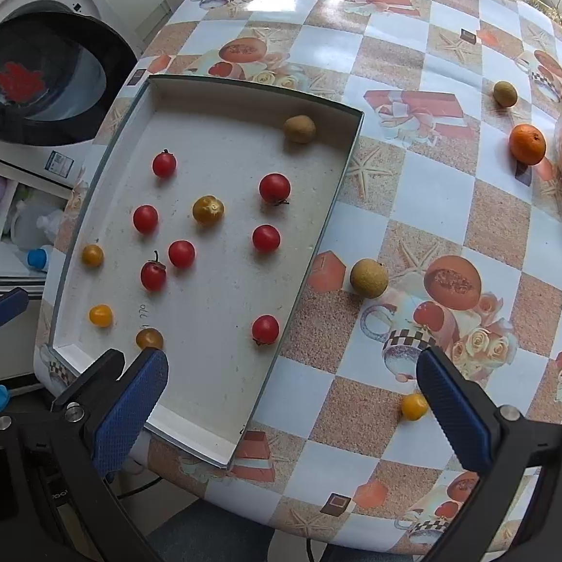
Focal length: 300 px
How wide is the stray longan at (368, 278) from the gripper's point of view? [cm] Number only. 2.7
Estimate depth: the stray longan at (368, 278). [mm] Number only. 196
